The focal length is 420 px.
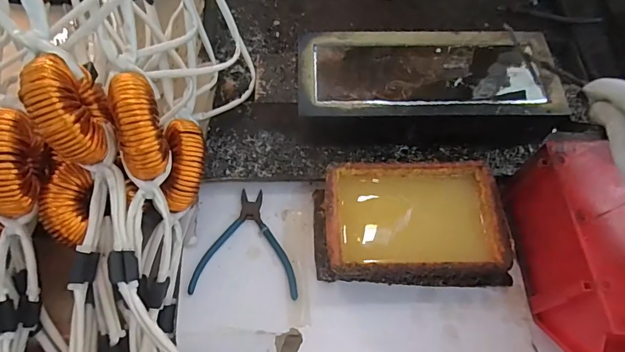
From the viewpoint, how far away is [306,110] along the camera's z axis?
0.523 m

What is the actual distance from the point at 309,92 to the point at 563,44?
14.55 inches

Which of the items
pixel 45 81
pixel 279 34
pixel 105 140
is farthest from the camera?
pixel 279 34

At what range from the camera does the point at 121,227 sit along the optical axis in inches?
17.47

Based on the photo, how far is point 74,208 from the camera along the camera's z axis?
0.463 m

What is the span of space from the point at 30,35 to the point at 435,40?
48.0 centimetres

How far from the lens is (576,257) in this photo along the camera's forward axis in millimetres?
422

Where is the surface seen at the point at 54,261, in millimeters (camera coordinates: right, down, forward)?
(-324, 107, 530)

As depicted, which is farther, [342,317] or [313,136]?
[313,136]

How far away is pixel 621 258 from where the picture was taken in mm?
416

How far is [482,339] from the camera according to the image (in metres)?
0.479

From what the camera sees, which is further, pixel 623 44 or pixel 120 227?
pixel 623 44

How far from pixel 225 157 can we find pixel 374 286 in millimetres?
265

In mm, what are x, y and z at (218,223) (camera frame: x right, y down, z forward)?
(-120, 60, 537)

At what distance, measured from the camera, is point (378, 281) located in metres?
0.506

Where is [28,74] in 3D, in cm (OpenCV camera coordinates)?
(-26.7, -9.6, 39.6)

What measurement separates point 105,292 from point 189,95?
244 millimetres

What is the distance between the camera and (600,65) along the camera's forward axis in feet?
2.361

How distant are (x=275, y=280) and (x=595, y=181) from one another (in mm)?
373

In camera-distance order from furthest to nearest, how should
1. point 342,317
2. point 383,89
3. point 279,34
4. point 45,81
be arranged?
point 279,34
point 383,89
point 342,317
point 45,81

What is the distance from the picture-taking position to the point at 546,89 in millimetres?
545

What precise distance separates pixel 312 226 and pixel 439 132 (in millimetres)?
222

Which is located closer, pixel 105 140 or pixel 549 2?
pixel 105 140
